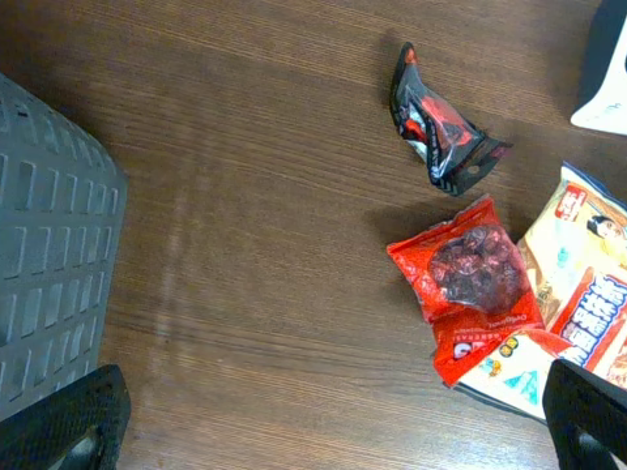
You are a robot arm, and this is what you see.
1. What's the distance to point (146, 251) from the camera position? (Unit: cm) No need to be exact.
40 cm
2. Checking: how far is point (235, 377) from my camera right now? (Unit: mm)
397 mm
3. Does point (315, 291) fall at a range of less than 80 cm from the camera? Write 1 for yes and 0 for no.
1
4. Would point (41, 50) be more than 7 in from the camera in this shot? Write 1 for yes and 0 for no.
1
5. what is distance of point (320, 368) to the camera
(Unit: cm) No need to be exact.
39 cm
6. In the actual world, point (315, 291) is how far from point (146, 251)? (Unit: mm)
160 mm
